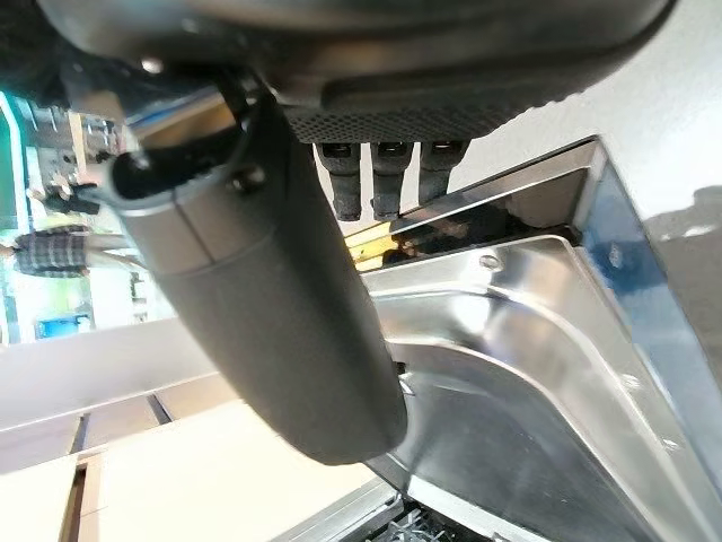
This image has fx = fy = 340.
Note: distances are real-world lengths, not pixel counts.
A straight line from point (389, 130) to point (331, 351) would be 5 centimetres long.
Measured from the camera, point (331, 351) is 7 centimetres away.
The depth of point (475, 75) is 6 centimetres.
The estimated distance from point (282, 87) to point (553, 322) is 11 centimetres.
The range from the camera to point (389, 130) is 8 centimetres.
